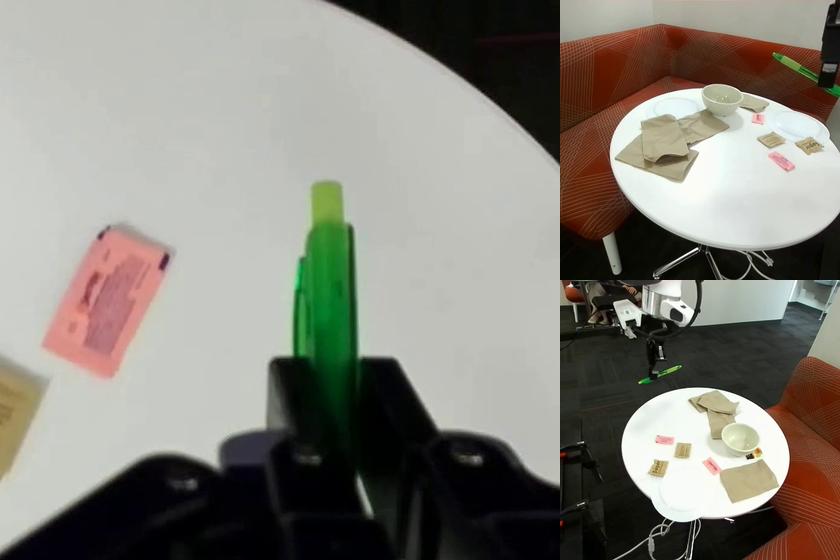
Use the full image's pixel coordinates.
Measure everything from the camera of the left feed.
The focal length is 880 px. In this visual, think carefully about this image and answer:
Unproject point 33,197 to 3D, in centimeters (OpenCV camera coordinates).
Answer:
(-10.7, -3.6, 37.4)

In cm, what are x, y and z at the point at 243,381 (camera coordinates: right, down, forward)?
(-1.7, 4.6, 39.9)

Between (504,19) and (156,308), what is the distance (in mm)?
860

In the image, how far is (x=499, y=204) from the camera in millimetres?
406

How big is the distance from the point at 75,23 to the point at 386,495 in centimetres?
28.1

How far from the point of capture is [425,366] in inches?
16.19

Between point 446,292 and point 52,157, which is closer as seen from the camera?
point 52,157

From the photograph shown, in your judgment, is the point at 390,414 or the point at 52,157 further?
the point at 52,157

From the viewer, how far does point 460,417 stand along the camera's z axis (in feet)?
1.369

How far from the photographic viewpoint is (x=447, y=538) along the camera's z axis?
0.120 meters

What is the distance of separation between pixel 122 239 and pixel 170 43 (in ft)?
0.277

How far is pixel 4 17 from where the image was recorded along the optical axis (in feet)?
1.184

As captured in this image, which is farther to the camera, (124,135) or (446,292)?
(446,292)

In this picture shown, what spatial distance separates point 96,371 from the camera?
388 mm

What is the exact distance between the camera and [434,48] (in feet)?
3.646

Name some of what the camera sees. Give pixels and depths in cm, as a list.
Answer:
- pen (330, 288): 17.0 cm
- table (166, 79): 37.5 cm

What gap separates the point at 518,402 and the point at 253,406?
122mm

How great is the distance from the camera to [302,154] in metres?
0.389
